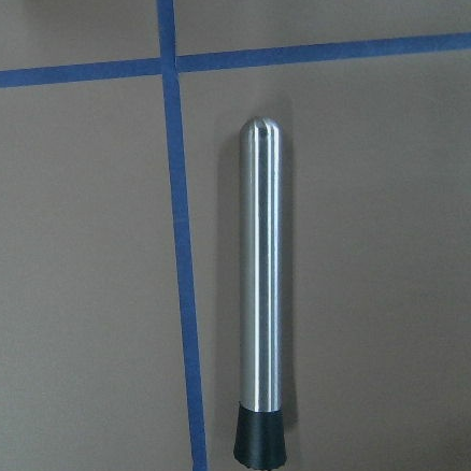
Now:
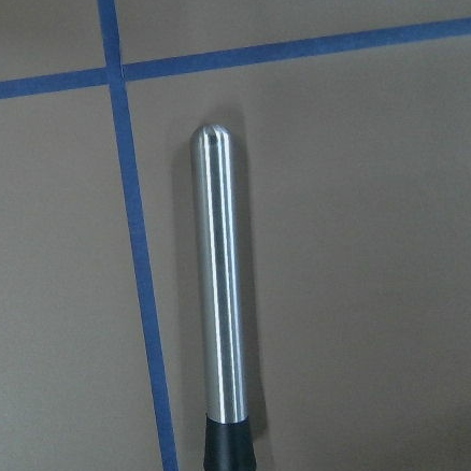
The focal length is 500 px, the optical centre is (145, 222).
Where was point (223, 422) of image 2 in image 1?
[256, 410]
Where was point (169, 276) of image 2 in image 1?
[209, 266]
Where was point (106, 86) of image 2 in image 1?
[160, 76]
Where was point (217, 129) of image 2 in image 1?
[268, 122]
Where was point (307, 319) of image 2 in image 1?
[342, 315]
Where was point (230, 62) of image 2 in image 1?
[282, 59]
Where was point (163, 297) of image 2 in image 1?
[203, 286]
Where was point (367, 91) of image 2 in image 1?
[412, 95]
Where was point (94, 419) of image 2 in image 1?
[126, 404]
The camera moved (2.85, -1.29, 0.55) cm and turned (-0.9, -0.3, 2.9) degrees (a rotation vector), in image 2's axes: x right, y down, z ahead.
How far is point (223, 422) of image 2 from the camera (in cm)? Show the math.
Same point in image 1: (256, 410)
Lens distortion: small
With the camera's turn undone = (256, 410) rotated by (0.9, 0.3, -2.9) degrees = (267, 395)
Shift in x = 267 - 223 = 44 px
Pixels from centre = 267 - 145 = 122 px
Depth = (focal length · move right - pixels from centre · move ahead) / shift = (500 · 2.85 - 122 · 0.55) / 44 = (1425 - 67.1) / 44 = 1357.9 / 44 = 30.9 cm
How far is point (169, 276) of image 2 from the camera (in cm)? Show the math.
Same point in image 1: (209, 266)
Lens distortion: small
With the camera's turn undone = (209, 266) rotated by (0.9, 0.3, -2.9) degrees = (214, 255)
Shift in x = 214 - 169 = 45 px
Pixels from centre = 214 - 145 = 69 px
Depth = (focal length · move right - pixels from centre · move ahead) / shift = (500 · 2.85 - 69 · 0.55) / 45 = (1425 - 37.95) / 45 = 1387.05 / 45 = 30.8 cm
